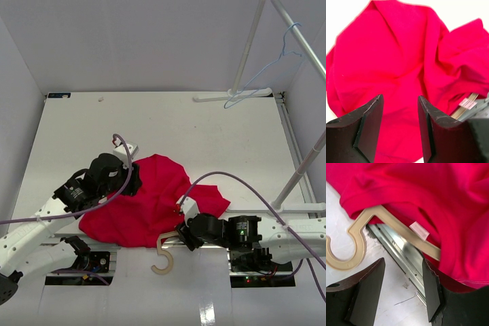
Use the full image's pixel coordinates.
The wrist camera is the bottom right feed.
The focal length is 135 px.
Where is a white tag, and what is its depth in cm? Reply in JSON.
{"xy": [419, 230], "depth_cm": 18.1}
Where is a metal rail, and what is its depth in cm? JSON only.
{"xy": [402, 255], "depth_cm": 21.2}
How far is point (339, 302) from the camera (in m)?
0.054
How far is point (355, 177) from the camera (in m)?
0.181
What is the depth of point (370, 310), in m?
0.095
